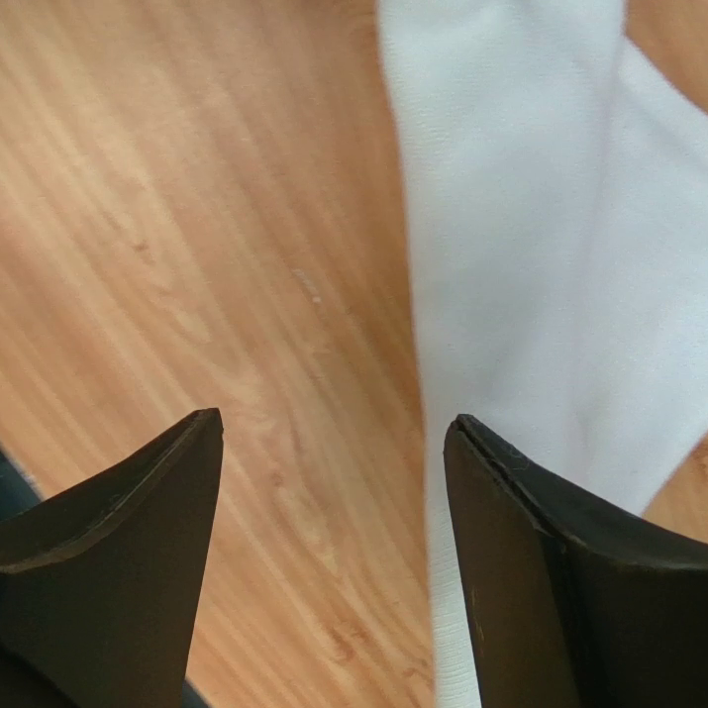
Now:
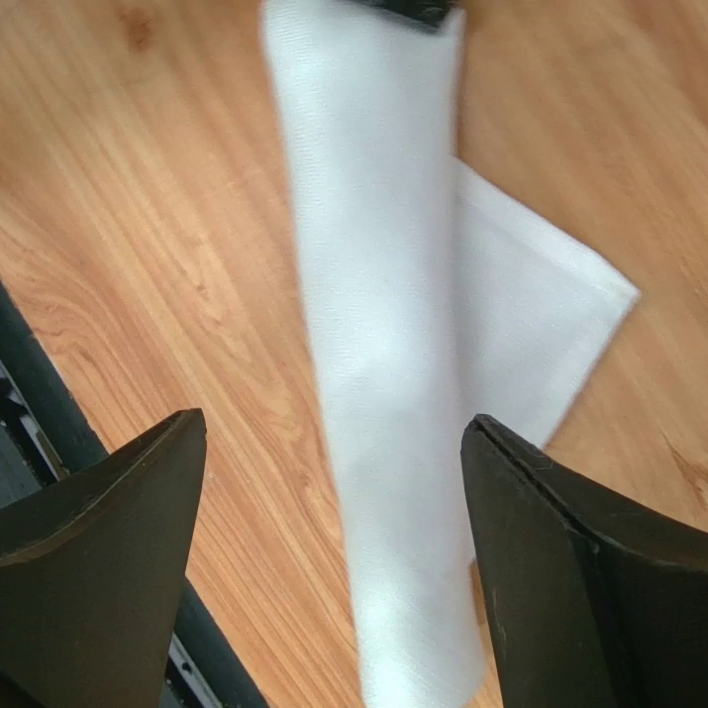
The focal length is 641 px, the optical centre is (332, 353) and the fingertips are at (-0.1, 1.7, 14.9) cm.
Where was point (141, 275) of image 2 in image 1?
[55, 230]
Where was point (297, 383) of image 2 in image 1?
[271, 367]
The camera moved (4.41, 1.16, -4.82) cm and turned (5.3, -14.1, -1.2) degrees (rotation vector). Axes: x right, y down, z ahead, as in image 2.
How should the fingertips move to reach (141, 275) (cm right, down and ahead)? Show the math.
In image 1: (55, 230)
Lens distortion: small
Without the rotation = (55, 230) rotated by (-5.3, 14.1, 1.2) degrees = (232, 293)
Disparity in x = 232 − 141 = 91 px
Pixels from centre = 232 − 332 = -100 px
Depth = (focal length × move right − pixels from centre × move ahead) ÷ disparity = (641 × 4.41 − (-100) × (-4.82)) ÷ 91 = (2826.81 − 482) ÷ 91 = 2344.81 ÷ 91 = 25.8 cm
Right of the camera = (x − centre x) × depth ÷ focal length = (141 − 332) × 25.8 ÷ 641 = -7.7 cm
Down from the camera = (y − centre y) × depth ÷ focal length = (275 − 353) × 25.8 ÷ 641 = -3.1 cm
Offset = (right, down, depth) − fingertips = (-7.7, -3.1, 25.8) − (-0.1, 1.7, 14.9) = (-7.6, -4.8, 10.9) cm
Between the fingers? no
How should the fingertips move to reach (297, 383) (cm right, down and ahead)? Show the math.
In image 1: (271, 367)
Lens distortion: small
Without the rotation = (271, 367) rotated by (-5.3, 14.1, 1.2) degrees = (429, 428)
Disparity in x = 429 − 297 = 132 px
Pixels from centre = 429 − 332 = 97 px
Depth = (focal length × move right − pixels from centre × move ahead) ÷ disparity = (641 × 4.41 − 97 × (-4.82)) ÷ 132 = (2826.81 − (-467.54)) ÷ 132 = 3294.35 ÷ 132 = 25.0 cm
Right of the camera = (x − centre x) × depth ÷ focal length = (297 − 332) × 25.0 ÷ 641 = -1.4 cm
Down from the camera = (y − centre y) × depth ÷ focal length = (383 − 353) × 25.0 ÷ 641 = 1.2 cm
Offset = (right, down, depth) − fingertips = (-1.4, 1.2, 25.0) − (-0.1, 1.7, 14.9) = (-1.3, -0.5, 10.1) cm
Between the fingers? no
